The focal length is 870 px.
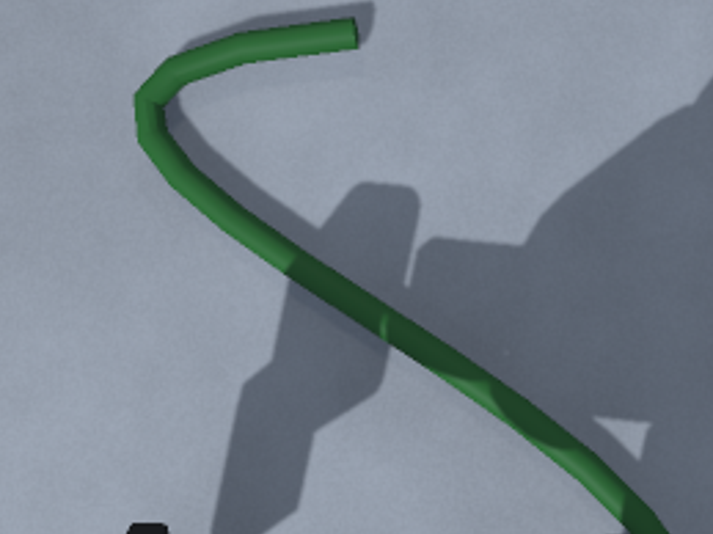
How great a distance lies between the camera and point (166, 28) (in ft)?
0.559

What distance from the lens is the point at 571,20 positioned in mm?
156

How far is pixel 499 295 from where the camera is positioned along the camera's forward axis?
0.156 m

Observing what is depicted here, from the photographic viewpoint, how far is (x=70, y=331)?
17.1 cm

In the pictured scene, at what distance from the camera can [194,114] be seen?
169mm

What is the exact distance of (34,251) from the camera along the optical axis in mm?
173
